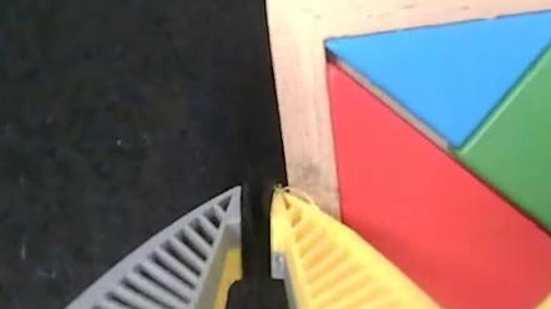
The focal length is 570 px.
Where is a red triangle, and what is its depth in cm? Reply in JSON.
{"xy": [480, 257], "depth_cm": 11.3}
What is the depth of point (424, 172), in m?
0.11
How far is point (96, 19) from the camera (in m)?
0.11
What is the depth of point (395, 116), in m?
0.11
